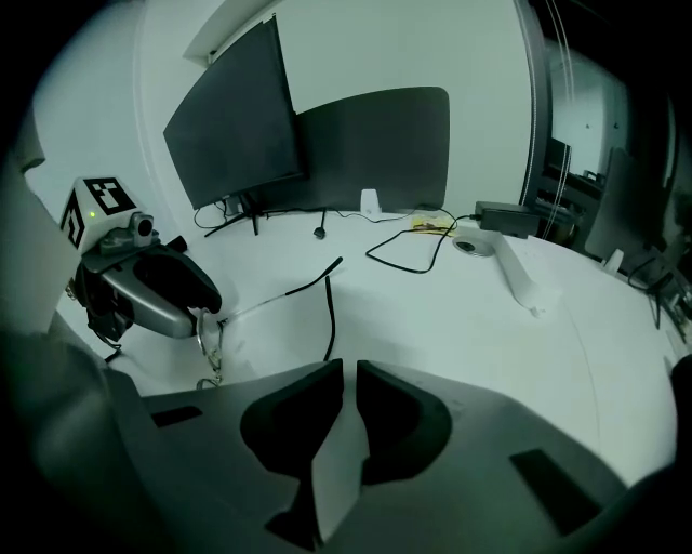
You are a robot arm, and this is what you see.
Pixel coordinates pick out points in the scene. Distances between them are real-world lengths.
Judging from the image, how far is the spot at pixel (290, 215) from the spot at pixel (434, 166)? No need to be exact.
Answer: about 39 cm
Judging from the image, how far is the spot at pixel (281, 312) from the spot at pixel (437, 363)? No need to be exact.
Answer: about 15 cm
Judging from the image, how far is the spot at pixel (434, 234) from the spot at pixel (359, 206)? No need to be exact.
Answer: about 20 cm
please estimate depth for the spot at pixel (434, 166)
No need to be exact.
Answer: about 25 cm
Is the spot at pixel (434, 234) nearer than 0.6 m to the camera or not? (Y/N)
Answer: Y
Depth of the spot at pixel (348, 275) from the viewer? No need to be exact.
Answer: about 20 cm
